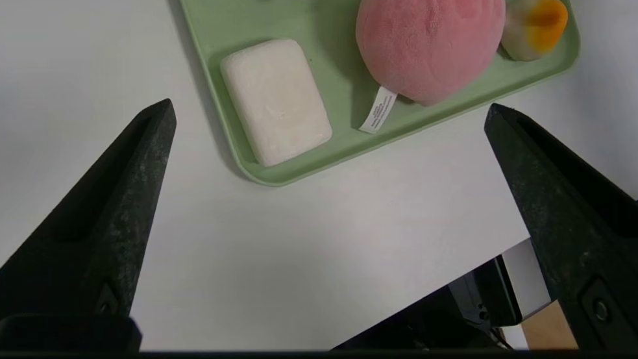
Tell me how wide the white soap bar is. Use millimetres. Reply in plain English.
Somewhere near 61 mm.
Say the depth of the white soap bar. Use millimetres. Reply in plain English.
The camera is 304 mm from the white soap bar.
